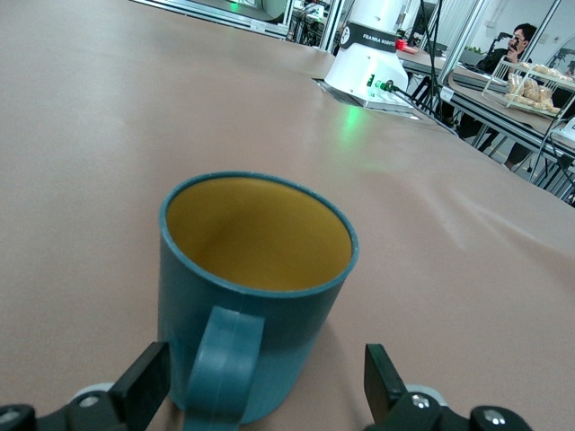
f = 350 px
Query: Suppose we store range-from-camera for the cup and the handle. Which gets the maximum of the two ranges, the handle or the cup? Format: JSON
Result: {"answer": "the cup"}
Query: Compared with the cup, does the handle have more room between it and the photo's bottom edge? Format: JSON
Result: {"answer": "no"}
